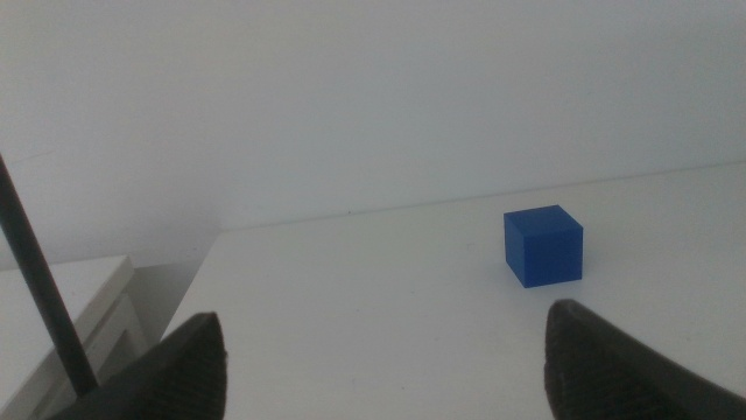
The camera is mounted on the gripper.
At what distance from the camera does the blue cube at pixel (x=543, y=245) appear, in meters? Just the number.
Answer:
0.423
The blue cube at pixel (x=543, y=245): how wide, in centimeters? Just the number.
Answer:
6.6
